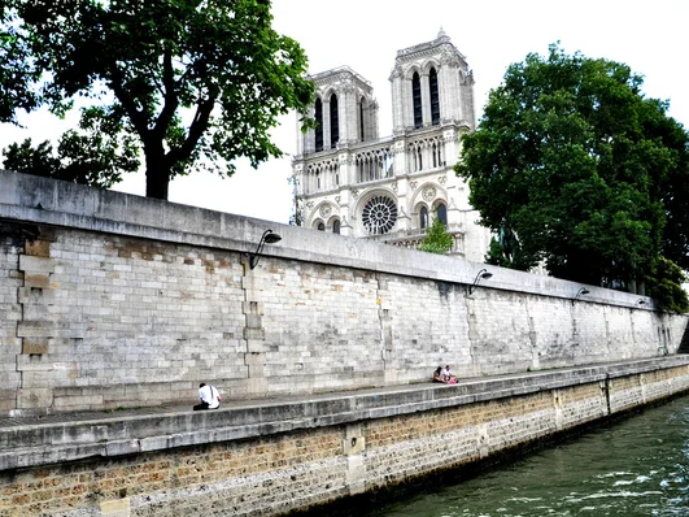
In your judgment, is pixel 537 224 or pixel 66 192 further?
pixel 537 224

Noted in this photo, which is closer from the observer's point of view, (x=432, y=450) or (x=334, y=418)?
(x=334, y=418)

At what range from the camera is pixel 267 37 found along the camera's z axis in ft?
43.8

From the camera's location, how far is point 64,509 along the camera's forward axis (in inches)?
262

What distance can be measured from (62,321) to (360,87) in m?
64.4

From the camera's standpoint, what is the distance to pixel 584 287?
2513 centimetres

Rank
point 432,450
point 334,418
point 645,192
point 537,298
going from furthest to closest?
point 645,192
point 537,298
point 432,450
point 334,418

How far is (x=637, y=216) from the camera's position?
25.8m

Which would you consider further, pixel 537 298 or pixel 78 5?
pixel 537 298

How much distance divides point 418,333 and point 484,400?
3.76 metres

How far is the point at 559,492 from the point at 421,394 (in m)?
2.81

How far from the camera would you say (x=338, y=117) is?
67.9 metres

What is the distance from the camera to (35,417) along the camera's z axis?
8.82m

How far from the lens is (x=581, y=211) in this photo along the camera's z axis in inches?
956

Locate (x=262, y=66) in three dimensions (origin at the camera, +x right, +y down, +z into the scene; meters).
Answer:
(-1.72, -4.02, 13.24)

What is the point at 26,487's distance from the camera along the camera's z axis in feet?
21.1

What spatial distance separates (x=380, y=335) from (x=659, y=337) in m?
24.0

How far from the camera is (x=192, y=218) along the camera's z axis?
457 inches

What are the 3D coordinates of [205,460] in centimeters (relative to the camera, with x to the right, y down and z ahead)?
(-175, 255, 796)

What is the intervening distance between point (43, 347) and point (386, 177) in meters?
55.3

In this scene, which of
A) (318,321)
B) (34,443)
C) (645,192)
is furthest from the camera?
(645,192)

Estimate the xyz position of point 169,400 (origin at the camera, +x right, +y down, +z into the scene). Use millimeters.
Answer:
(-2955, 2397, 10628)

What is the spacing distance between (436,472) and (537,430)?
4472 mm
